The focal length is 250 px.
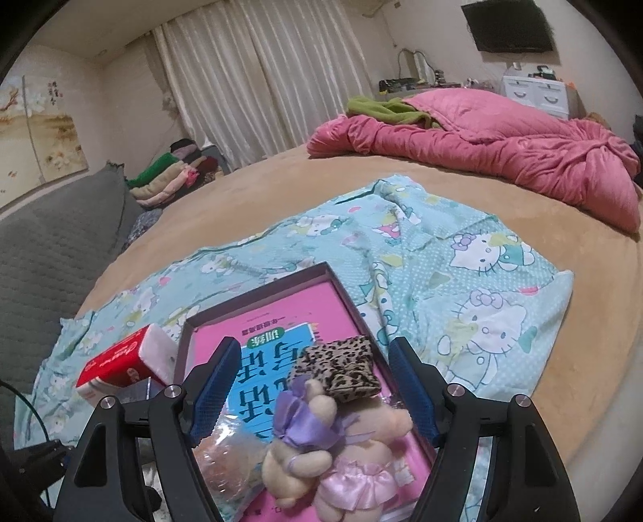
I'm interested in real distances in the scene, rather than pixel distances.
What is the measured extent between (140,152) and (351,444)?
10.084 feet

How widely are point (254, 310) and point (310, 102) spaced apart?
2855 millimetres

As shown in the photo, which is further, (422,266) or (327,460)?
(422,266)

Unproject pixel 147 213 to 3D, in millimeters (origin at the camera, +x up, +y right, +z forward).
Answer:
(438, -1199, 1422)

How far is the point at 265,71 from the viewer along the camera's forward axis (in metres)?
1.998

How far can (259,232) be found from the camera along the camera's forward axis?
0.570 metres

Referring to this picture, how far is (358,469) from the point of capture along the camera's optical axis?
0.120 meters

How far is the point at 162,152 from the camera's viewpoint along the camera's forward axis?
6.870 ft

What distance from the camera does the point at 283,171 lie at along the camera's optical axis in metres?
1.043

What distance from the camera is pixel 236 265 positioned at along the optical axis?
468 millimetres

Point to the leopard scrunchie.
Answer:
(342,368)

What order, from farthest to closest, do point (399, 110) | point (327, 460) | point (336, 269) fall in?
point (399, 110), point (336, 269), point (327, 460)

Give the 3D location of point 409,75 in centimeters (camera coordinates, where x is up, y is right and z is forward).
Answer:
(269.0, 124.8, 236.8)

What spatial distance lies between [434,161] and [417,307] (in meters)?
0.516

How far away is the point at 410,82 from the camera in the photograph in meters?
2.228

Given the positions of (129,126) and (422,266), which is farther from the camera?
(129,126)

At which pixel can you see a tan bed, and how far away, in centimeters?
(302, 181), 80.9 centimeters

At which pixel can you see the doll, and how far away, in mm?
(322, 454), 126 mm

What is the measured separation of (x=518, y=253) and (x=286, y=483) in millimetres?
361

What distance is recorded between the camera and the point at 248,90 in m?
2.069
